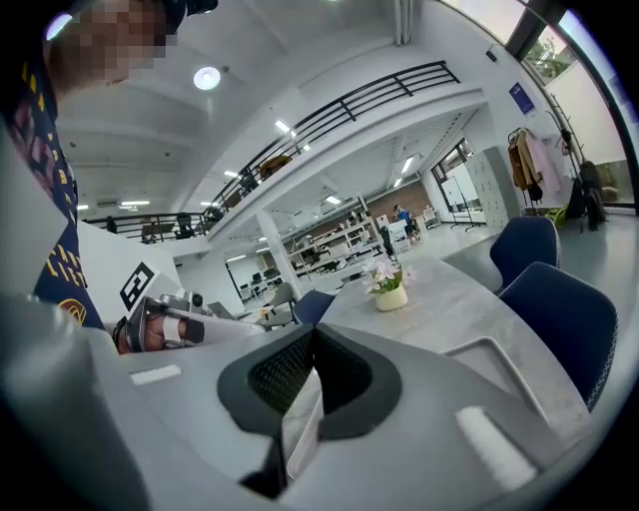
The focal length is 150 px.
<question>If you measured straight from the point at x=238, y=206 to the point at x=215, y=196 with a ruler, what would you get, in cm? No need to be exact. Write numbers in words.</question>
<answer>One hundred forty-nine centimetres.</answer>
<question>the point at x=443, y=184 further than 240 centimetres from cam</question>
<answer>Yep.</answer>
<question>How far is the point at x=198, y=269 from where the picture was taken, in cm? No need to be exact. Write numbers in words.</question>
<answer>Four hundred forty-four centimetres.</answer>
<question>What is the depth value of the point at x=251, y=186, in cm? No need to be exact. Write numbers in words.</question>
<answer>Three hundred sixty-four centimetres.</answer>
<question>Now determine: the point at x=445, y=281 or the point at x=238, y=206, which is farther from the camera?</question>
<answer>The point at x=238, y=206.</answer>
<question>depth from camera for the point at x=215, y=196
(Unit: cm) No need to be exact. Write numbers in words.</question>
<answer>Four hundred fourteen centimetres.</answer>
<question>In this picture, how far from the camera is the point at x=239, y=143, in cm? No need to be exact. Write numbers in words.</question>
<answer>Three hundred twenty-five centimetres.</answer>
<question>Distance from the point at x=443, y=184 to the point at x=198, y=269, in cm? No need to be exact. Write numbers in words.</question>
<answer>Eight hundred eighty-five centimetres.</answer>
